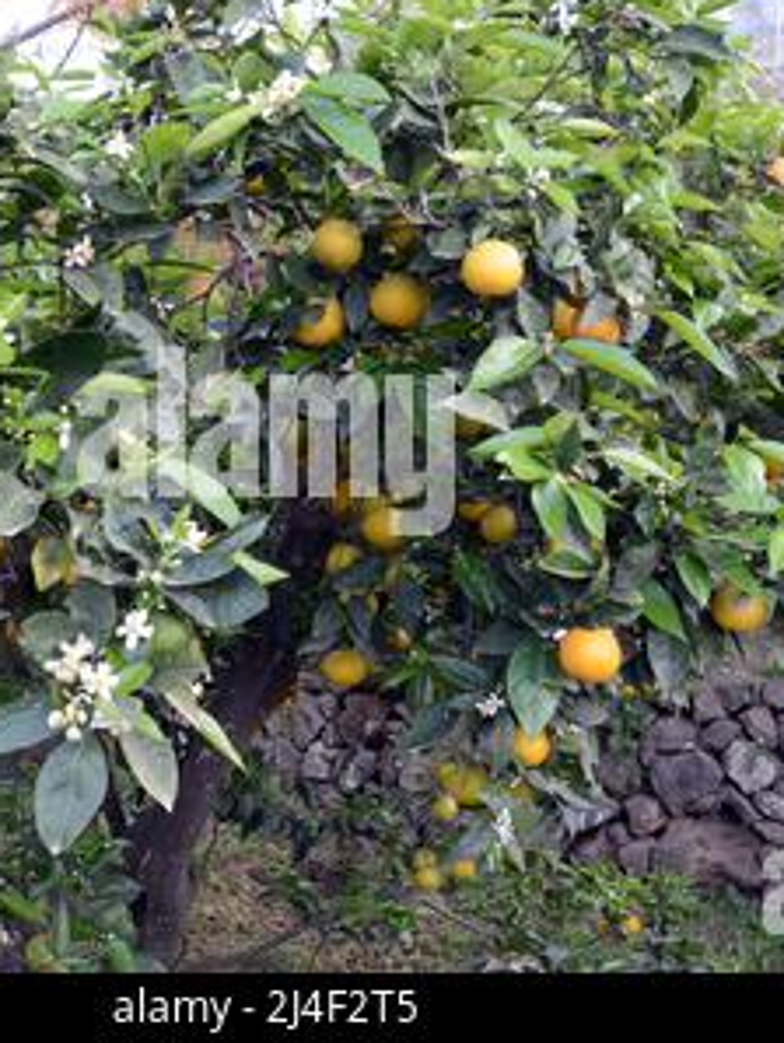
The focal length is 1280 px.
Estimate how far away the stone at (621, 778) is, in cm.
382.6
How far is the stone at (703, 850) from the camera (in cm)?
374.8
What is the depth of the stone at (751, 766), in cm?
375.9
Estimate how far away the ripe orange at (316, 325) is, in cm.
155.0
